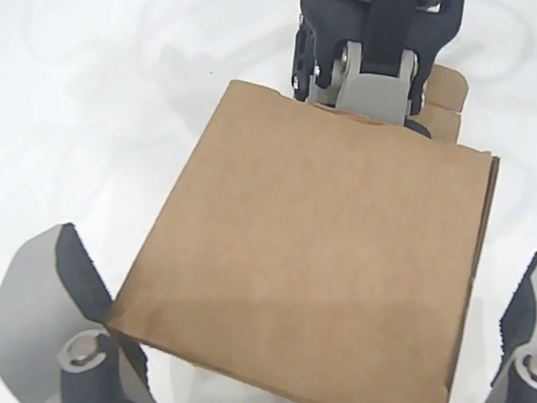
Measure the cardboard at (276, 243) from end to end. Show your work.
Real span ≈ 7.9 cm
Endpoints: (163, 208), (467, 302)
Span in the image = √((467 - 163)² + (302 - 208)²) = 318 px
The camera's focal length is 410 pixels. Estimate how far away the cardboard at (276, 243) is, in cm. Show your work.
Depth = focal length × real span / span in the image = 410 × 7.9 / 318 = 10.2 cm
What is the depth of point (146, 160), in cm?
20.4
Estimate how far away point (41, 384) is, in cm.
7.5
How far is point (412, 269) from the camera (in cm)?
9.8
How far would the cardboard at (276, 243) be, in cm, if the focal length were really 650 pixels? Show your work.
Depth = focal length × real span / span in the image = 650 × 7.9 / 318 = 16.1 cm
